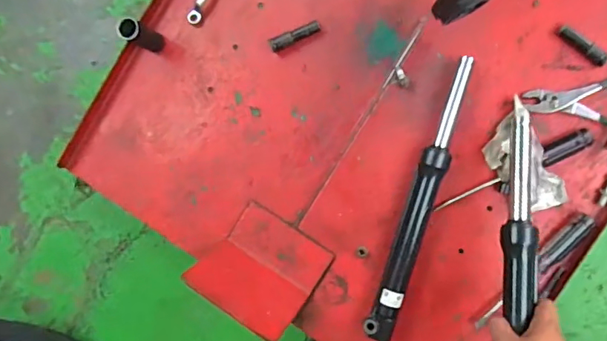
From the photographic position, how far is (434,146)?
2.239 feet

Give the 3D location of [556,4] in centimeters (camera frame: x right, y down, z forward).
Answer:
(35.8, -23.4, 67.1)

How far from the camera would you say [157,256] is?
0.949 metres

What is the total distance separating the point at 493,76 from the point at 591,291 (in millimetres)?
414

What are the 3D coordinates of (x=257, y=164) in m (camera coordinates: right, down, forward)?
(-0.067, -0.008, 0.764)

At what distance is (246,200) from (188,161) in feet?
0.365

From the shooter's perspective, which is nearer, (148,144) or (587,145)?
(587,145)

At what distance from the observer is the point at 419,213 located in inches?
26.97

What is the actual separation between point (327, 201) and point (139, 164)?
0.301 m

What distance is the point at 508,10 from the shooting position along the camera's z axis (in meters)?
0.672

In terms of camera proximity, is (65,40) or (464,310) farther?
(65,40)

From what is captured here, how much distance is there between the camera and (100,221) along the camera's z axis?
98.6 centimetres

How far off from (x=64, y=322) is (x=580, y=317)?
965 mm

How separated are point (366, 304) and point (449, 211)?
0.611 ft

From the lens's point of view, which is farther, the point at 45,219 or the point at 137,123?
the point at 45,219

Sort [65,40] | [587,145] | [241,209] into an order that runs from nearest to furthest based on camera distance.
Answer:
[587,145]
[241,209]
[65,40]

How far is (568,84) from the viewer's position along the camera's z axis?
0.672m

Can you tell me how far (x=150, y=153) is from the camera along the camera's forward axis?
793mm

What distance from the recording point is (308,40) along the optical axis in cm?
74.5

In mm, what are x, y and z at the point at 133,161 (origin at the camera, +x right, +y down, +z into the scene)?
(-260, -13, 795)

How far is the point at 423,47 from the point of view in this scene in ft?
2.313

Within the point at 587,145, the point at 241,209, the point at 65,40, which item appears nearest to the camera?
the point at 587,145

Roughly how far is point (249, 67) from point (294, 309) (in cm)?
36.6
